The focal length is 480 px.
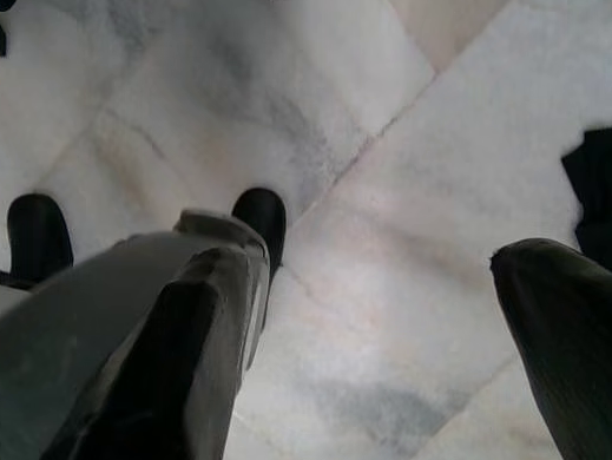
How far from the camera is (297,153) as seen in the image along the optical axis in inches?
22.78

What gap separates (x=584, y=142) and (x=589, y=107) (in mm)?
45

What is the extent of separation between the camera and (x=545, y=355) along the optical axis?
8.5 cm

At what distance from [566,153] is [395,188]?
0.22 m

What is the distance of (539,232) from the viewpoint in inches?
23.98

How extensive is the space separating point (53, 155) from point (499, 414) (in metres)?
0.68

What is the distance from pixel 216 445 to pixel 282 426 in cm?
61.6

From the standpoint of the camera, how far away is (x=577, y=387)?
0.247 feet

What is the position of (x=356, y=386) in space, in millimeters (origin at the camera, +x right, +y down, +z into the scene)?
(67, 208, 639)

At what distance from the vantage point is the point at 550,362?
0.08 metres

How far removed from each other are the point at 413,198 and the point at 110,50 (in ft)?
1.34

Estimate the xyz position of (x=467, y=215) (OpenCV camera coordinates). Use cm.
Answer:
(20.4, -1.9, 60.2)

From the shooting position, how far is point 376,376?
2.090 feet

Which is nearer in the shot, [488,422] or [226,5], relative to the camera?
[226,5]

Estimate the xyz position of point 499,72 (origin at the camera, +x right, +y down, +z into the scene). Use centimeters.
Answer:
(23.5, -19.2, 57.0)

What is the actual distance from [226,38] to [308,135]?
0.15m

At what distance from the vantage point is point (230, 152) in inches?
22.68

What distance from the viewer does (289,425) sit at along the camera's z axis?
64.7 cm

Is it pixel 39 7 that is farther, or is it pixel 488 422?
pixel 488 422

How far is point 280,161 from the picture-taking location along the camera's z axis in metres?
0.58
